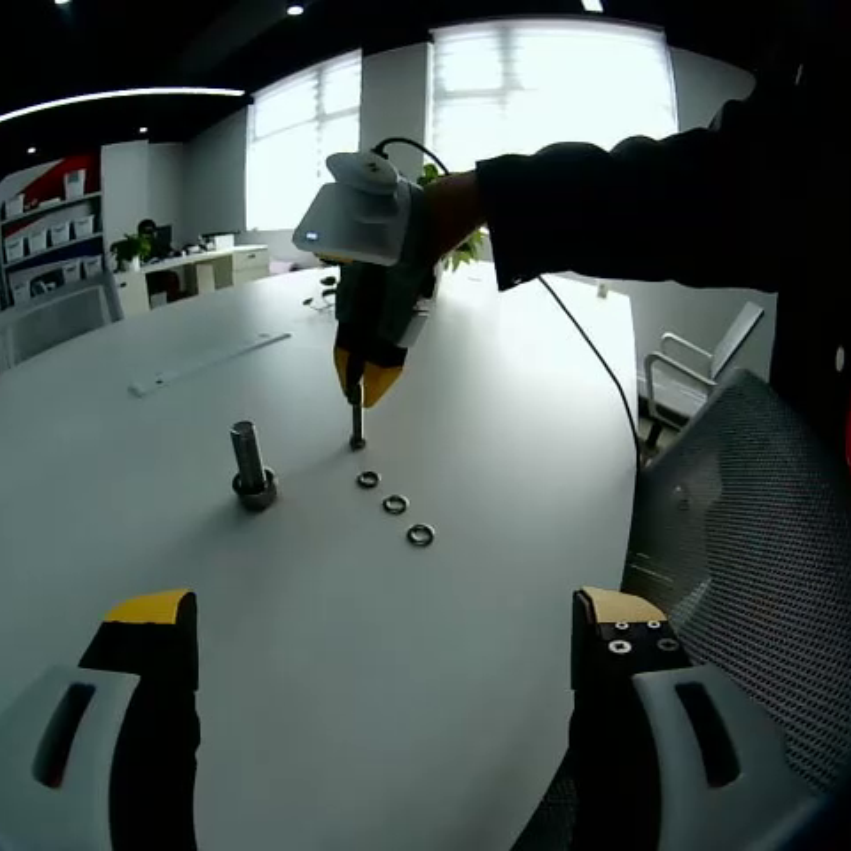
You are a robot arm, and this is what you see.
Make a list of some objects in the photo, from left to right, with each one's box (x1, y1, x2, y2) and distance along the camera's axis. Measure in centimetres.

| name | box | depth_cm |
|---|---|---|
| green potted plant | [110, 234, 151, 271] | 240.9 |
| white desk | [115, 245, 269, 317] | 299.3 |
| white cabinet | [115, 271, 151, 319] | 228.9 |
| metal bolt | [230, 420, 266, 493] | 25.6 |
| small metal ring | [406, 523, 434, 548] | 26.8 |

